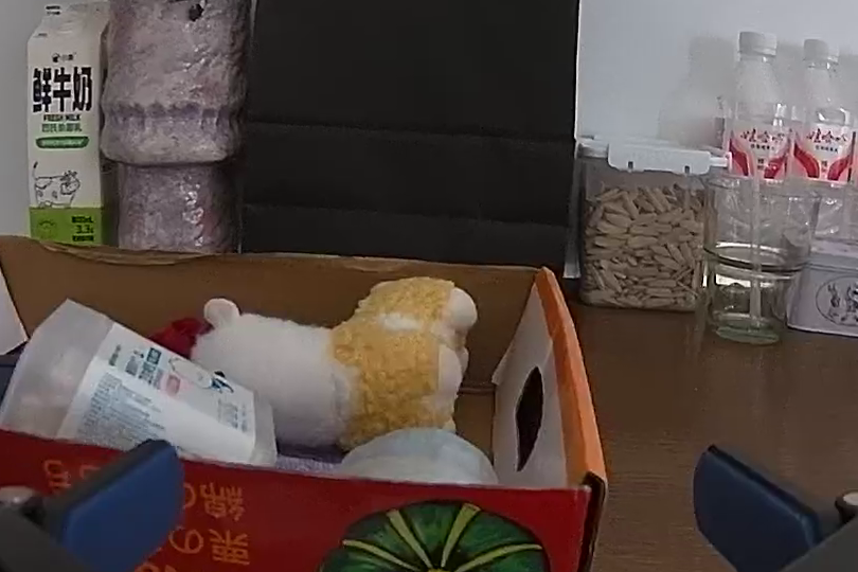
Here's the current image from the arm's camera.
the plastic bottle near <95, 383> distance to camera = 216 millimeters
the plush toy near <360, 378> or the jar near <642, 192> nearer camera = the plush toy
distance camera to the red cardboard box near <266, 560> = 196 millimeters
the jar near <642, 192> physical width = 95 millimeters
